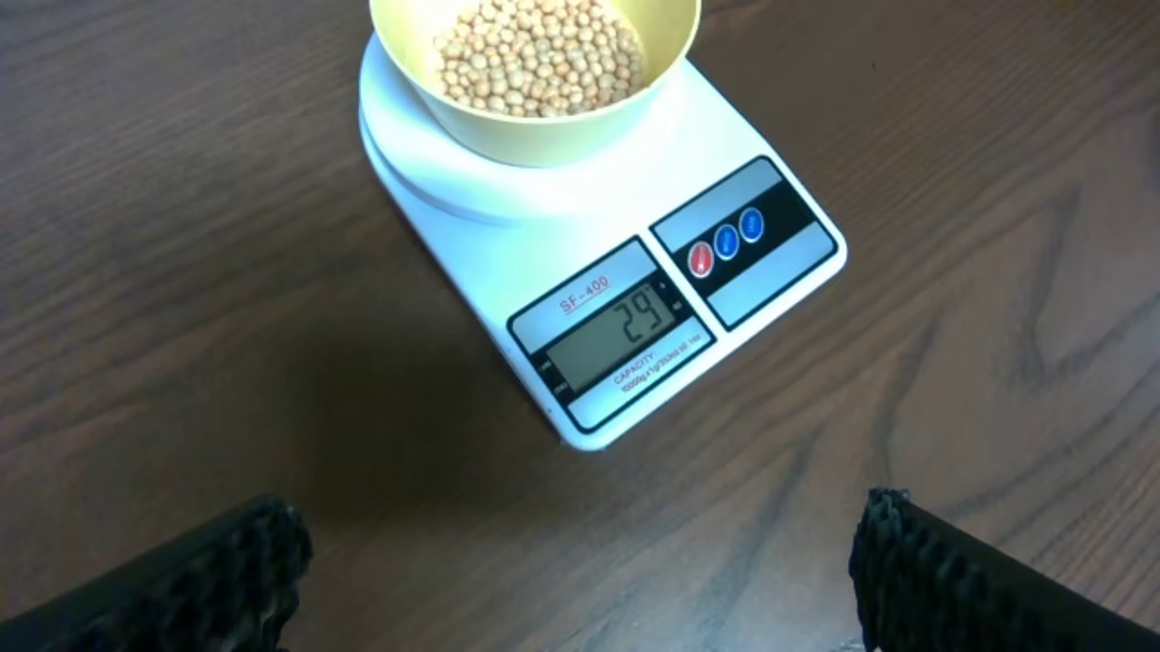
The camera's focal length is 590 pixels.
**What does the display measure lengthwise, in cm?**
5.1

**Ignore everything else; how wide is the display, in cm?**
2.0

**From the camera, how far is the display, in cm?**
23.9

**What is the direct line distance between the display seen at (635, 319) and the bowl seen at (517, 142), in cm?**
8.2

